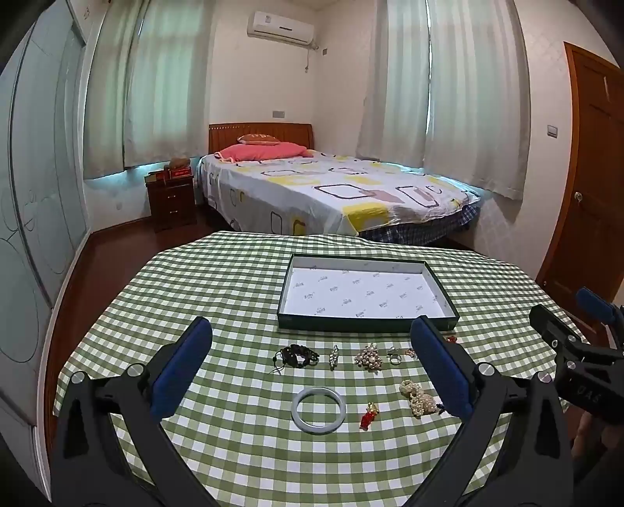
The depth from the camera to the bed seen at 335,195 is 92 cm.
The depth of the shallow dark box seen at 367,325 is 38 cm.
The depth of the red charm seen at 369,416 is 24 cm.
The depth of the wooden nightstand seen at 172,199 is 188 cm.
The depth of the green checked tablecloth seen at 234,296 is 46 cm.
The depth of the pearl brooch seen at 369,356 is 33 cm.
